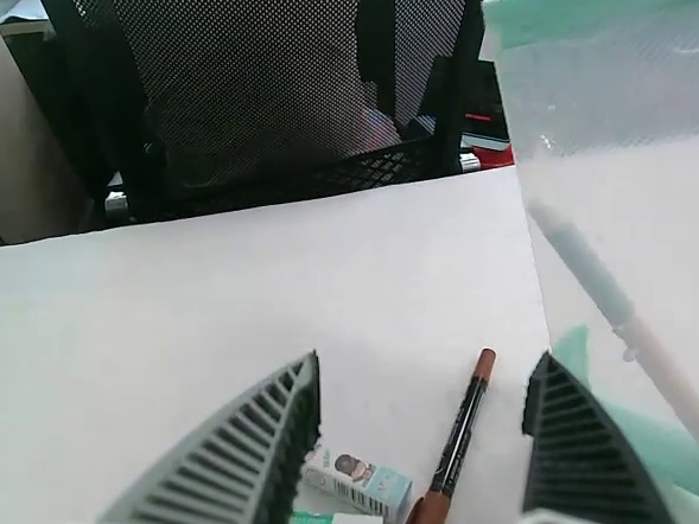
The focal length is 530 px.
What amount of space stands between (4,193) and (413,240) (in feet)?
3.202

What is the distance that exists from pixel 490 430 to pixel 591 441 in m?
0.198

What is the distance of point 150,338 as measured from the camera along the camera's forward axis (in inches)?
14.14

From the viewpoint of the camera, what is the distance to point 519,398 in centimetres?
29.5

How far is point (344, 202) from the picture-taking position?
492mm

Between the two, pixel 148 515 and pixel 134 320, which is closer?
pixel 148 515

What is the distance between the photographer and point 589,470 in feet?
0.288

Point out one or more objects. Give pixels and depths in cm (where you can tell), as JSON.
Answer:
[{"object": "small boxed eraser", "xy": [356, 483], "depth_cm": 24.5}, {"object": "pale slender stick", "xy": [610, 310]}]

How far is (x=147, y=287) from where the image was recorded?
0.405 m

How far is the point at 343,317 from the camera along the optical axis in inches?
14.24

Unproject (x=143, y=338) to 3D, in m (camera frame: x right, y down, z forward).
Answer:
(-0.138, 0.051, 0.360)

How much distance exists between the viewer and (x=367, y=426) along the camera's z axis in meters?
0.288

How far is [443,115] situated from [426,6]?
0.473ft

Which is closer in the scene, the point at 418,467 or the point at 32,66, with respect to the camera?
the point at 418,467

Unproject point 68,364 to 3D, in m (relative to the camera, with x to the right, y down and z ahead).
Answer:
(-0.180, 0.066, 0.345)

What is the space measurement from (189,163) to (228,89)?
122mm

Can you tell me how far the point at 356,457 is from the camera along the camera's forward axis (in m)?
0.273

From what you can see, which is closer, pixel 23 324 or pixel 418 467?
pixel 418 467
